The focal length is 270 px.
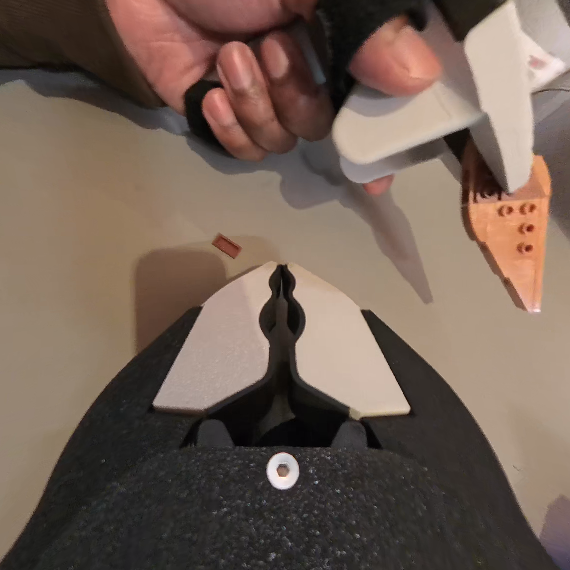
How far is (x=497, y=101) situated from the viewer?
3.37 inches

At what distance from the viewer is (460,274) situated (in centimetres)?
18.5

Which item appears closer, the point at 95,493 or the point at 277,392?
the point at 95,493

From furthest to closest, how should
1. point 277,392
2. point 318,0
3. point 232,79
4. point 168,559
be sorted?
point 277,392
point 232,79
point 318,0
point 168,559

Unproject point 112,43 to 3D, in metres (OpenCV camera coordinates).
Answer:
(-0.075, -0.105, 0.116)

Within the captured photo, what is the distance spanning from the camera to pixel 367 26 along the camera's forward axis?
0.079 metres

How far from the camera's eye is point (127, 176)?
0.157 metres

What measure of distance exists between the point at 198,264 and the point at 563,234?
0.271 metres

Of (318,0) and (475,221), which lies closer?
(318,0)

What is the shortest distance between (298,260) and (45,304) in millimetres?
134

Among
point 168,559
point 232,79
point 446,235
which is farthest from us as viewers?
point 446,235

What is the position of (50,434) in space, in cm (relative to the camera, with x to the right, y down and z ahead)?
(-10.8, 6.9, 12.4)

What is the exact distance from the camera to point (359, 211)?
18.1 cm

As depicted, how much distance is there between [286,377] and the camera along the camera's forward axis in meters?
0.149

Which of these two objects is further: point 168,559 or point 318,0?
point 318,0

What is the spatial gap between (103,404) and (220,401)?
0.090ft

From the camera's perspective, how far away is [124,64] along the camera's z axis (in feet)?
0.409

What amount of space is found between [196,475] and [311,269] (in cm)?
12.9

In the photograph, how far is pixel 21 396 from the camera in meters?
0.125

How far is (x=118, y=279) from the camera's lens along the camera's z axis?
0.144 meters

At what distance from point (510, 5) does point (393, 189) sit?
11.5cm

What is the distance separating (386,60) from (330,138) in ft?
0.369

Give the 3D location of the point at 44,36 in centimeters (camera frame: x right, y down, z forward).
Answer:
(-11.1, -11.5, 12.3)
